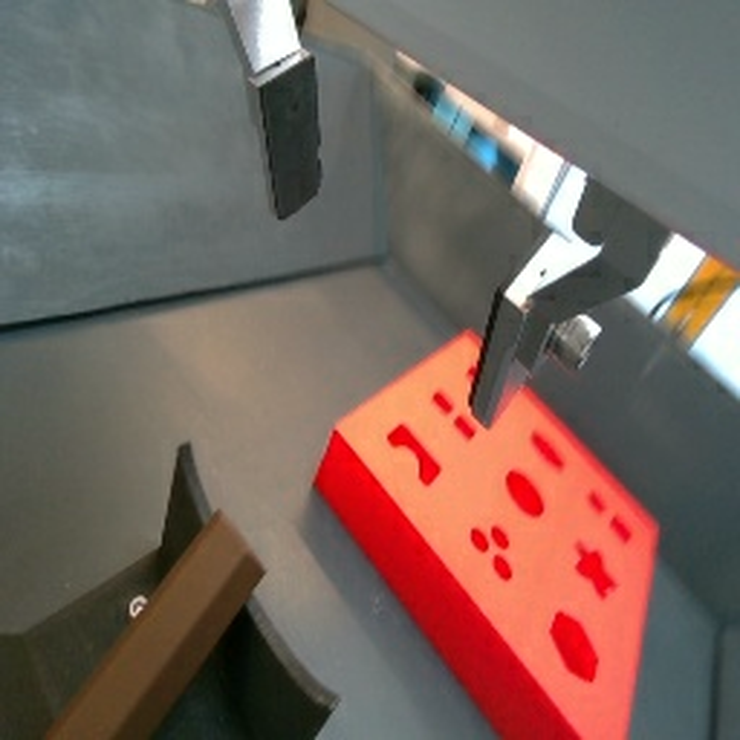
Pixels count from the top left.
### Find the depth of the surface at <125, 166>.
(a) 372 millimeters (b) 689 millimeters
(a)

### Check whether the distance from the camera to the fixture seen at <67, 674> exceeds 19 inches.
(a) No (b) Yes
(a)

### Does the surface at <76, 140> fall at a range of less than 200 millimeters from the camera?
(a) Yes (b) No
(b)

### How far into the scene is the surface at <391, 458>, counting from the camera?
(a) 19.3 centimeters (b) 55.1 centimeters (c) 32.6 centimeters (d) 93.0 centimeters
(c)

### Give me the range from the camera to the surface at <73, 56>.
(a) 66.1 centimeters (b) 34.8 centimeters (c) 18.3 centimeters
(b)

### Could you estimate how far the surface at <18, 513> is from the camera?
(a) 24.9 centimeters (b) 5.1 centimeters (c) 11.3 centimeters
(a)

